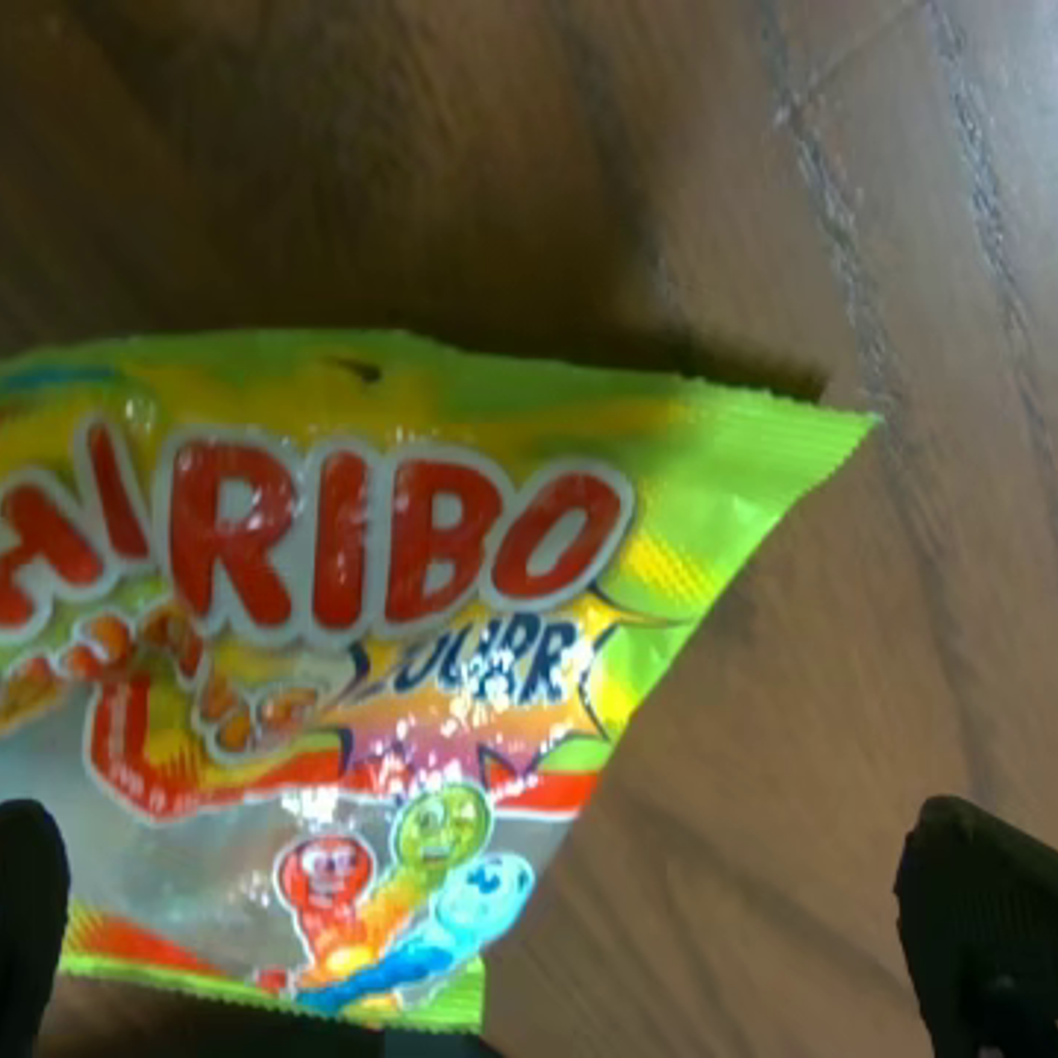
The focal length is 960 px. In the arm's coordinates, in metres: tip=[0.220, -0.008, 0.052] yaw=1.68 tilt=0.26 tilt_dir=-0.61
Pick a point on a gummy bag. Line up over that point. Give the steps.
Gummy bag: pixel (312, 568)
Where the gripper would land: (534, 570)
Offset right in the picture ≈ -0.028 m
Offset up in the picture ≈ 0.006 m
Picture right, in the arm's axes = (cos(yaw), sin(yaw)) = (cos(1.68), sin(1.68)) = (-0.109, 0.994)
Picture up, in the arm's axes = (-sin(yaw), cos(yaw)) = (-0.994, -0.109)
Move = offset right × picture right + offset up × picture up = -0.028 × (-0.109, 0.994) + 0.006 × (-0.994, -0.109) = (-0.003, -0.028) m
Target = tip + move = (0.220, -0.008) + (-0.003, -0.028) = (0.217, -0.036) m
Distance to move = √((-0.003)² + (-0.028)²) = 0.028 m
Lined up already (within 0.02 m)? 0.028 ≥ 0.02, so no
